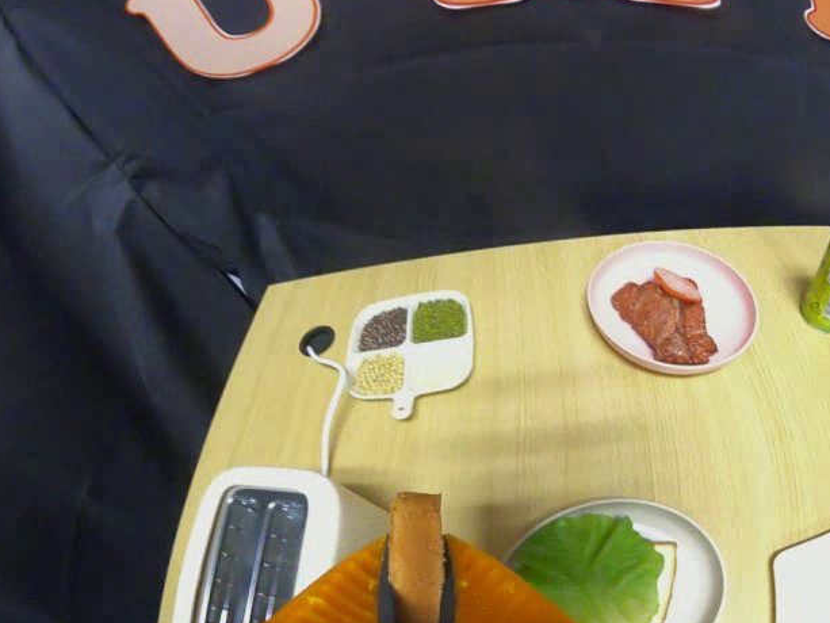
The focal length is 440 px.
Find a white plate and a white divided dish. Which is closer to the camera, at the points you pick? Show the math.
White plate: at (700, 581), depth ≈ 26.4 cm
White divided dish: at (413, 348), depth ≈ 53.6 cm
Compare the depths: 26.4 < 53.6
Closer to the camera: white plate
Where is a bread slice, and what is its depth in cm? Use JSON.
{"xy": [419, 566], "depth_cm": 10.9}
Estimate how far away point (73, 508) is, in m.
0.616
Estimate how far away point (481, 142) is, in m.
0.583
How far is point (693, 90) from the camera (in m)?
0.397
